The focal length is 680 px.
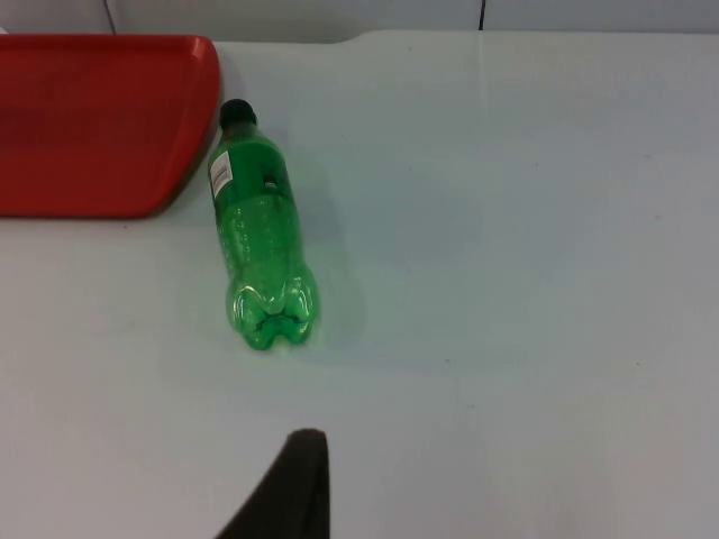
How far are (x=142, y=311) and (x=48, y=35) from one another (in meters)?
0.389

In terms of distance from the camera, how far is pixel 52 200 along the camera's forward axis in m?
0.570

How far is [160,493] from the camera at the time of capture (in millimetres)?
411

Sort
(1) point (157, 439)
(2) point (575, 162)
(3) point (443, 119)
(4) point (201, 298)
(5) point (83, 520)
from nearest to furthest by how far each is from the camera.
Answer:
(5) point (83, 520) < (1) point (157, 439) < (4) point (201, 298) < (2) point (575, 162) < (3) point (443, 119)

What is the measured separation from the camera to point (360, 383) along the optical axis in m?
0.457

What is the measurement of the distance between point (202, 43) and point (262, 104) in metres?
0.100

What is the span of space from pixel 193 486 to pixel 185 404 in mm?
58

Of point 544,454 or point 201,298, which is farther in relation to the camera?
point 201,298

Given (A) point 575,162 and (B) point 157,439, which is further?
(A) point 575,162

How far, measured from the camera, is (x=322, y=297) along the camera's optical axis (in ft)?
1.658

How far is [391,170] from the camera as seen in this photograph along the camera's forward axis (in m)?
0.594

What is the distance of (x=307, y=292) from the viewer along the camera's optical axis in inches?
18.03

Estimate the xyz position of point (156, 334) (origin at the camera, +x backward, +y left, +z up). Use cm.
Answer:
(-48.6, 14.3, -3.2)

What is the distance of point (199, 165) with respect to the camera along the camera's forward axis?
60.0 centimetres

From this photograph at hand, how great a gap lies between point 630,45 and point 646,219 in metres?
0.257

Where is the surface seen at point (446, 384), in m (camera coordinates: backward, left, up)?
(-0.456, -0.059, -0.064)

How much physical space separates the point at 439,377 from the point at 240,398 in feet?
0.436

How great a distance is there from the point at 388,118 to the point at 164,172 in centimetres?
20.9

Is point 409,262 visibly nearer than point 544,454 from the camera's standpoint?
No

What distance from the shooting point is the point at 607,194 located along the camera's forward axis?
570mm

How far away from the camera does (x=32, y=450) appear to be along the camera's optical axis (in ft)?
1.411

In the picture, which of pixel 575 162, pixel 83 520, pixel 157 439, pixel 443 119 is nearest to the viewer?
pixel 83 520

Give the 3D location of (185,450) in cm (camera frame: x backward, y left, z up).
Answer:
(-42.9, 10.7, -10.1)
